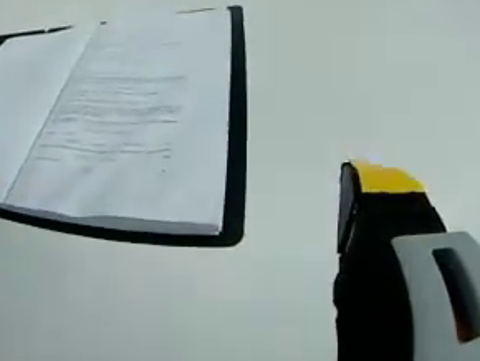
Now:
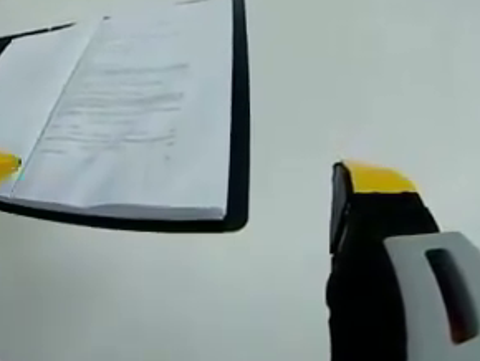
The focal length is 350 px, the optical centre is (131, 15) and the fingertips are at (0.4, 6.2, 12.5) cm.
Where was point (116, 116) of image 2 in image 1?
[112, 126]
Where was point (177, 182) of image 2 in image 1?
[173, 196]
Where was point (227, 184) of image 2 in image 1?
[223, 200]
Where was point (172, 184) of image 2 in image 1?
[168, 198]
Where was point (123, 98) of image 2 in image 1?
[119, 107]
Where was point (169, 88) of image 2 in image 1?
[166, 100]
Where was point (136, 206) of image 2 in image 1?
[132, 218]
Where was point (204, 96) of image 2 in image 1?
[201, 110]
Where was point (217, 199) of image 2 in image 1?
[213, 215]
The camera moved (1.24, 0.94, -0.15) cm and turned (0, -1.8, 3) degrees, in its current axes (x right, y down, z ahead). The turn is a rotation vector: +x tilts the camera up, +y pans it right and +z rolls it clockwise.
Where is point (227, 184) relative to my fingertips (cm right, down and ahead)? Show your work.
In image 1: (223, 200)
Lens distortion: too large to triangulate
Estimated depth ~ 22.0 cm
Right of the camera ~ 6.8 cm
Down from the camera ~ 11.9 cm
Offset = (right, down, depth) - fingertips = (6.8, 11.9, 22.0) - (0.4, 6.2, 12.5) = (6.4, 5.7, 9.5) cm
Between the fingers? no
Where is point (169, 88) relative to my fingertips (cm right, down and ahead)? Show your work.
In image 1: (166, 100)
Lens distortion: small
With the camera's turn undone = (166, 100) rotated by (0, 1.8, -3) degrees = (182, 98)
Shift in x = 182 - 169 = 13 px
Pixels from centre = 182 - 131 = 51 px
Depth = (focal length * move right - pixels from centre * move ahead) / shift = (350 * 1.24 - 51 * (-0.15)) / 13 = (434 - (-7.65)) / 13 = 441.65 / 13 = 34.0 cm
Right of the camera ~ 3.8 cm
Down from the camera ~ 7.2 cm
Offset = (right, down, depth) - fingertips = (3.8, 7.2, 34.0) - (0.4, 6.2, 12.5) = (3.4, 1.0, 21.5) cm
Between the fingers? no
